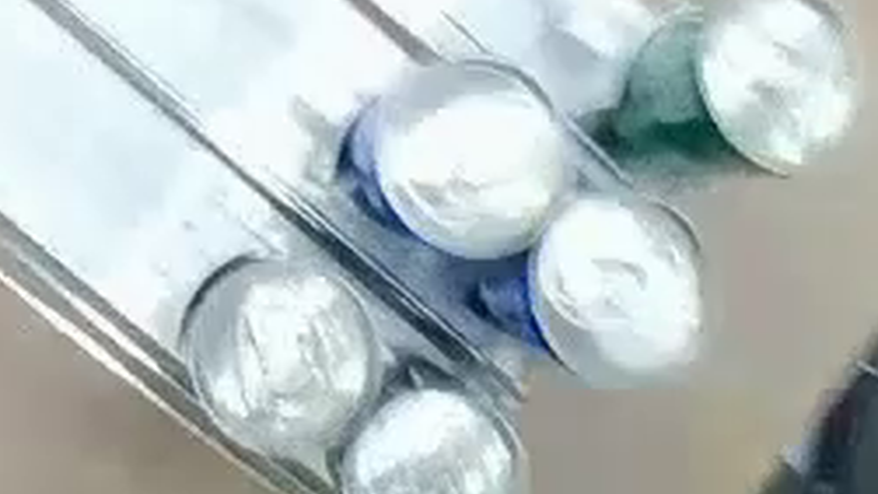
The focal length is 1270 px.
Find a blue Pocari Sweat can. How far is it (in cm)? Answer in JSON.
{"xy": [606, 292], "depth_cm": 33.4}
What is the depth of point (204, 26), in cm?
43.6
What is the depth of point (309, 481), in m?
0.474
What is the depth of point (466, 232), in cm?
32.5
